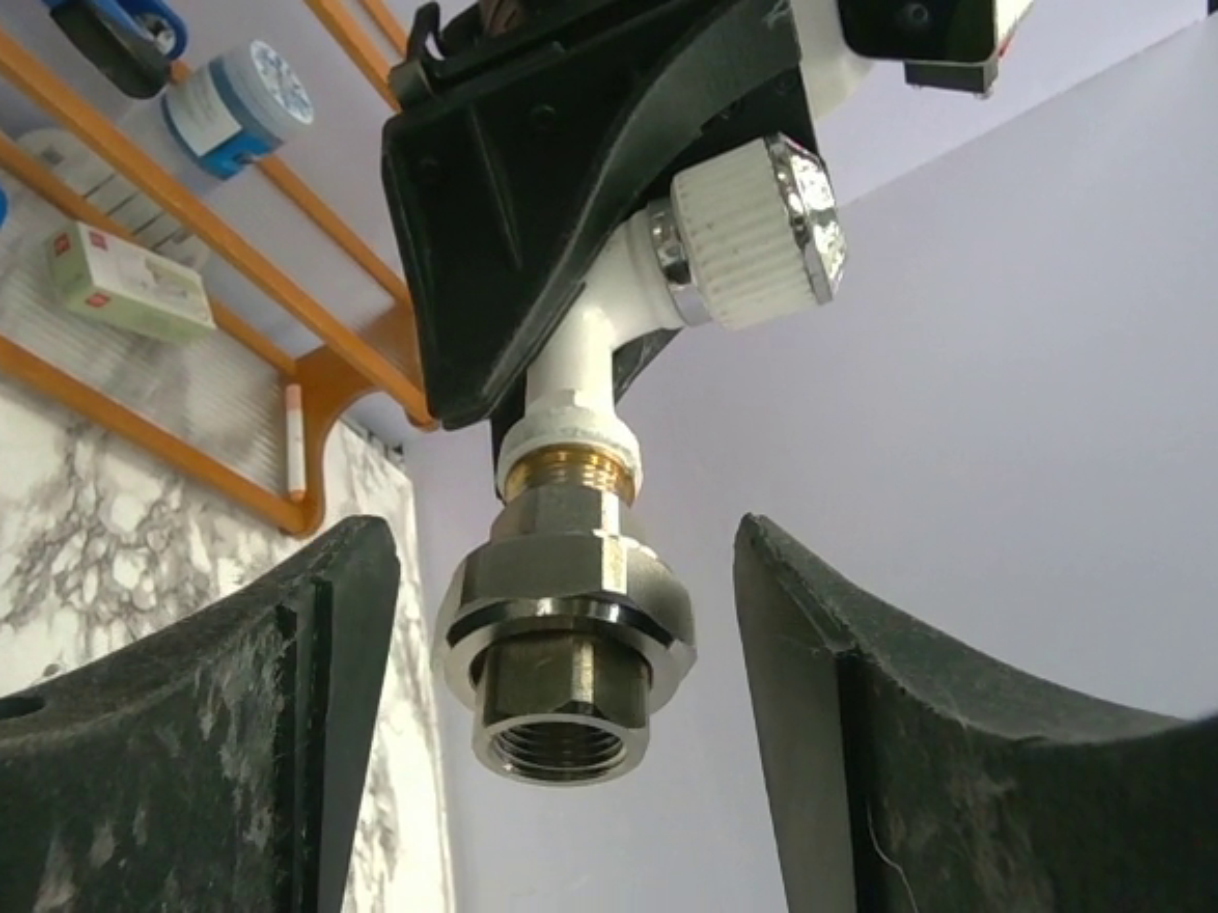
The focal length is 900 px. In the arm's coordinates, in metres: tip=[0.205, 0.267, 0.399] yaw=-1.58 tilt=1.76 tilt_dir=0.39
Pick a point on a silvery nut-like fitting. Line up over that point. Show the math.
Silvery nut-like fitting: pixel (565, 648)
Going straight down, the gripper lands at: (560, 535)
Gap right in the picture ≈ 0.005 m
Gap up in the picture ≈ -0.024 m
Picture right, in the arm's axes = (cos(yaw), sin(yaw)) = (cos(-1.58), sin(-1.58)) = (-0.009, -1.000)
Picture up, in the arm's axes = (-sin(yaw), cos(yaw)) = (1.000, -0.009)
Move = gap right × picture right + gap up × picture up = 0.005 × (-0.009, -1.000) + (-0.024) × (1.000, -0.009) = (-0.024, -0.005) m
Goal = tip + move = (0.205, 0.267) + (-0.024, -0.005) = (0.181, 0.262) m
Distance to move = √((-0.024)² + (-0.005)²) = 0.025 m
Lined up before the move (within 0.02 m)? 0.025 ≥ 0.02, so no
